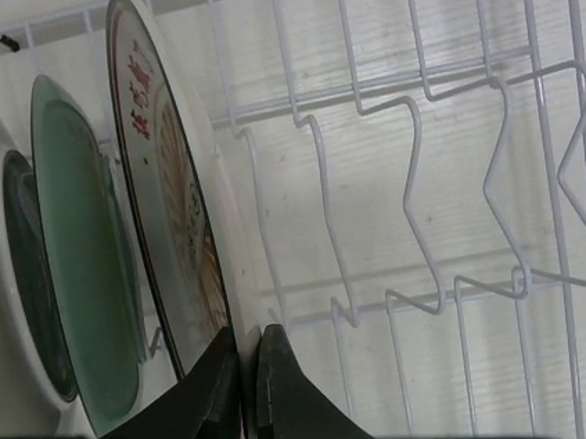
[request] Estimate the camera's range to point (263, 302). Give it in mm.
[reply] 295 mm from the camera.
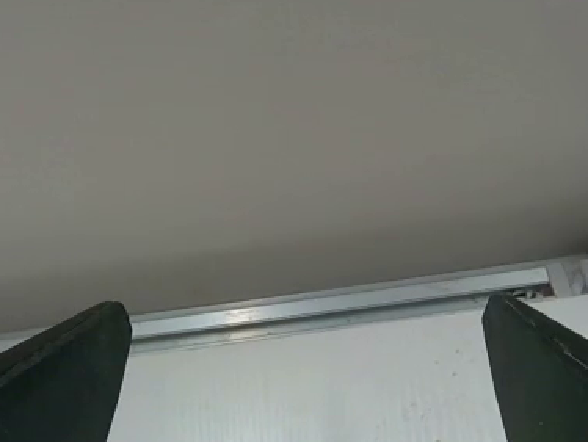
[request] Estimate the camera's range to point (416, 166). Give it in mm.
[reply] 296 mm from the camera.
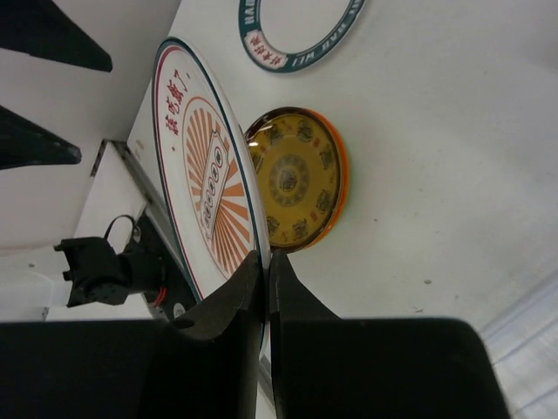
[request] Estimate the camera's range to point (330, 70). Give it in mm.
[reply] 355 mm from the camera.
